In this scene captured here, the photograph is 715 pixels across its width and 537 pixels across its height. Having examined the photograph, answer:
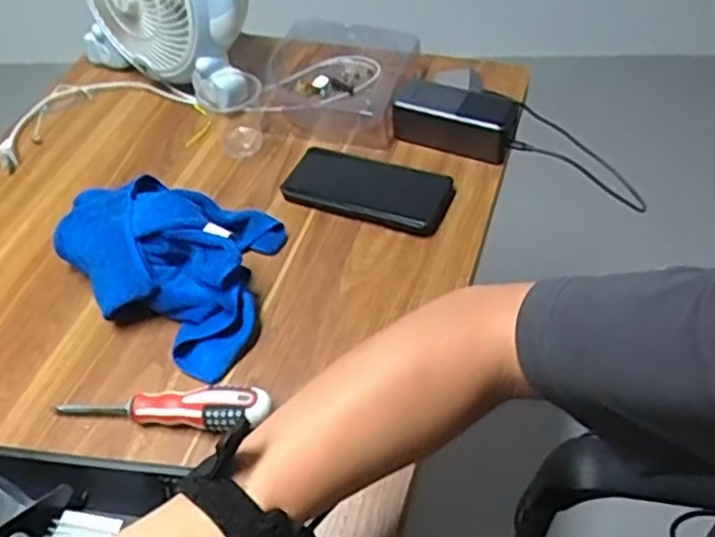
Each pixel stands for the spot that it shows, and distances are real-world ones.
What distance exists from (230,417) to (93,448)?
122mm

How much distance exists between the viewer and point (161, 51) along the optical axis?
2.745ft

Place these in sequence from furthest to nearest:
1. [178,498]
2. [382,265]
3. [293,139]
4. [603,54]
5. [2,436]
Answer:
1. [603,54]
2. [293,139]
3. [382,265]
4. [2,436]
5. [178,498]

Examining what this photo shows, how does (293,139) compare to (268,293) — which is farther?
(293,139)

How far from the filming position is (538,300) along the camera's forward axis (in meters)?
0.37

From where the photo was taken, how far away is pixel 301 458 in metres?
0.34

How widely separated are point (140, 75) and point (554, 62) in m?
1.57

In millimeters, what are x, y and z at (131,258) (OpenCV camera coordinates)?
(-199, -9, 606)

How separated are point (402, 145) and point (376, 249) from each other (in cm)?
15.8

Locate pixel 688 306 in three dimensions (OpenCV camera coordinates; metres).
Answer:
(0.152, 0.018, 0.315)

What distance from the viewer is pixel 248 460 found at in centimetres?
34.4

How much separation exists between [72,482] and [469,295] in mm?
313

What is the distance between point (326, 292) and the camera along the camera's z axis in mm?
647

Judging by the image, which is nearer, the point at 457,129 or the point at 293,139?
the point at 457,129

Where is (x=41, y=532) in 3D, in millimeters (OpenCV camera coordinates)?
(-213, 179, 464)

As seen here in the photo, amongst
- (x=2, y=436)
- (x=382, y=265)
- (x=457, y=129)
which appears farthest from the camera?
(x=457, y=129)

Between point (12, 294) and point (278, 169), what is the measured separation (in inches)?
11.99

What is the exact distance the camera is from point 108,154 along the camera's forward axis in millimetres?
829

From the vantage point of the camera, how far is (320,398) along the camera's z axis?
0.37 meters

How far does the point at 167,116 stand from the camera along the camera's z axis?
850mm

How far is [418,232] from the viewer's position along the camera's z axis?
0.68 metres

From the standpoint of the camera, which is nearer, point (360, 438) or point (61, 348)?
point (360, 438)

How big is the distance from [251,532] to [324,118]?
573mm
